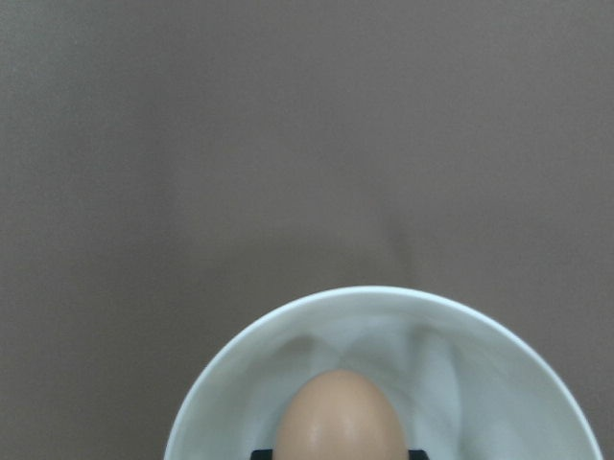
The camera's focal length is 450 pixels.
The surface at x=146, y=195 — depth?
183 mm

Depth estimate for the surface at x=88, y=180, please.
187 mm

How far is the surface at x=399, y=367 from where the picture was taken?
158 mm

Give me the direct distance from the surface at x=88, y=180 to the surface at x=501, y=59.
173 mm

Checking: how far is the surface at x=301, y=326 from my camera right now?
152 mm

